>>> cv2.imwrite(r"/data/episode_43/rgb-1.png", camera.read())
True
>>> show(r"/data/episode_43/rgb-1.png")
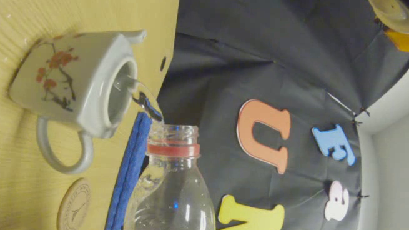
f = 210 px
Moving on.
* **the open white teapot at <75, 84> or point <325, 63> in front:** the open white teapot at <75, 84>
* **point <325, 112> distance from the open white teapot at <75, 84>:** 55.9 in
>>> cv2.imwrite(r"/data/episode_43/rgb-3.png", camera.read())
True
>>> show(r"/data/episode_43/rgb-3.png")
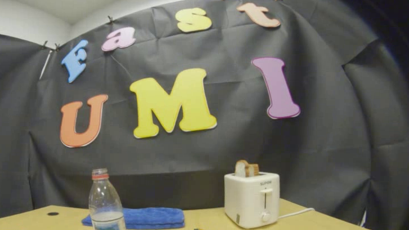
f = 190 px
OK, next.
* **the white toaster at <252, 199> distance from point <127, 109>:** 26.5 in
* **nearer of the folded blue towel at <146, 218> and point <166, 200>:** the folded blue towel at <146, 218>
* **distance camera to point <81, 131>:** 30.6 in
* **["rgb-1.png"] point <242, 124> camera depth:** 33.7 in
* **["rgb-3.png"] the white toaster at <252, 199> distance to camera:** 16.7 in
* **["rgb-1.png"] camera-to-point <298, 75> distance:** 45.0 in
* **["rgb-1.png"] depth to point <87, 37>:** 2.8 in
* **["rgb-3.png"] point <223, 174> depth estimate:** 26.2 in
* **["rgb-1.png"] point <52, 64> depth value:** 2.5 in
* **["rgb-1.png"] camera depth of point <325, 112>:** 47.0 in
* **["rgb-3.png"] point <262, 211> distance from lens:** 16.2 in
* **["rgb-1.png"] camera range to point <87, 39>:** 2.8 in
